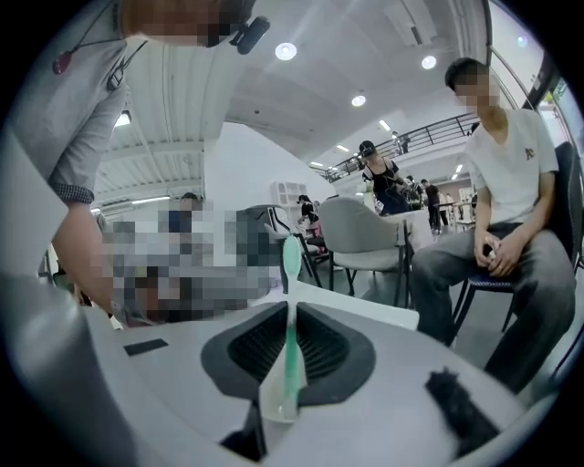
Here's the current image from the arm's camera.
1. Going by depth from the camera, is the point at [261, 138] the nearer one relative to the point at [323, 182]?
A) Yes
B) No
A
2. depth of the point at [417, 214]
A) 1.02 m
B) 0.64 m
C) 0.40 m
B
3. 3.3 m: is the point at [340, 160] farther than that from the camera?
A) Yes
B) No
A
4. closest to cam between the point at [280, 160] and the point at [355, 223]?
A) the point at [355, 223]
B) the point at [280, 160]
A
